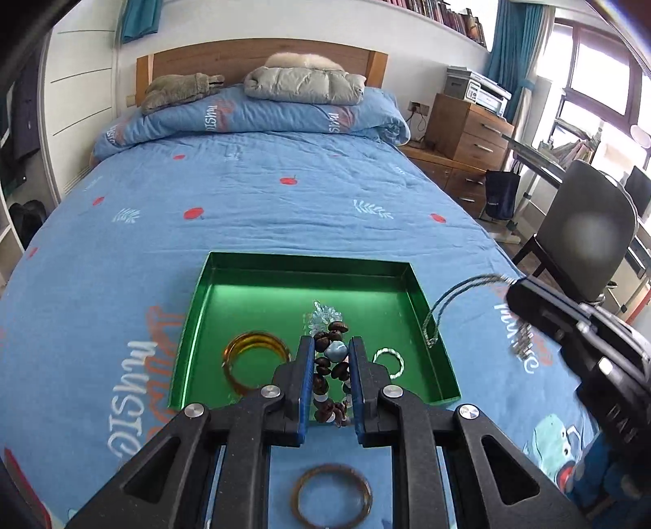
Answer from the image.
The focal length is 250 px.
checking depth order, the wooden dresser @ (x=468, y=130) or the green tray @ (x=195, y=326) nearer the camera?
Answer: the green tray
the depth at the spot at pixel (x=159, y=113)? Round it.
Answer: approx. 73 centimeters
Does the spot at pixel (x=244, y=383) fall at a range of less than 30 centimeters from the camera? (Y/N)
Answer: Y
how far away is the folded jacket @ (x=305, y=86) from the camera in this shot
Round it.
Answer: approx. 84 centimeters
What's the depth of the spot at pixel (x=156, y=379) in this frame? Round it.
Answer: approx. 21 centimeters
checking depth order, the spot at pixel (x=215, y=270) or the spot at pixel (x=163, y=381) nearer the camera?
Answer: the spot at pixel (x=163, y=381)
